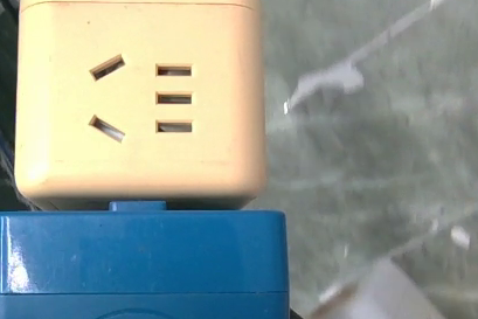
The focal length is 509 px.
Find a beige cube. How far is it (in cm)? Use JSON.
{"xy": [140, 84], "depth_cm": 10.1}
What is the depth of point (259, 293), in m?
0.10
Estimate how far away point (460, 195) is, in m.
0.20
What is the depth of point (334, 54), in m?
0.21
